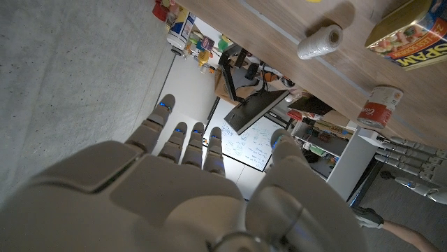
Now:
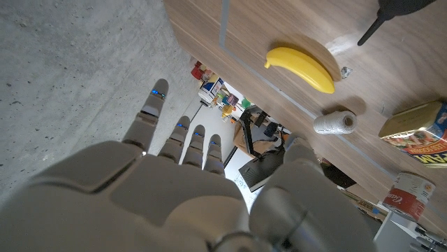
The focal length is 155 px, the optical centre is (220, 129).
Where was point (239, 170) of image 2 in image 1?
[225, 118]
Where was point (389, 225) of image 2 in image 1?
[355, 140]
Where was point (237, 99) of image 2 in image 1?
[212, 41]
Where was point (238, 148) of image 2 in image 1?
[221, 98]
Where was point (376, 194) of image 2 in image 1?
[349, 115]
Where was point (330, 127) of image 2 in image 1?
[315, 48]
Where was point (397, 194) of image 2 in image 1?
[370, 107]
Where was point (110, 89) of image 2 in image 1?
[48, 40]
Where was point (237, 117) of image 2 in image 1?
[216, 65]
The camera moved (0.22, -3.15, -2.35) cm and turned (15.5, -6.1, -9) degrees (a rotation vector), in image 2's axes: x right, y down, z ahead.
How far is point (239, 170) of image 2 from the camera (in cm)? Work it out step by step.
In image 1: (225, 118)
Lens distortion: small
Without the rotation = (225, 118) rotated by (-15.5, 6.1, 9) degrees = (240, 163)
Parallax in y = 163 - 170 = -7 px, too small to triangulate
Depth by eye: about 129.0 cm
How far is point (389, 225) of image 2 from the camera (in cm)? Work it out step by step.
In image 1: (355, 140)
Lens distortion: small, but non-square pixels can throw off triangulation
Depth by eye: about 140.1 cm
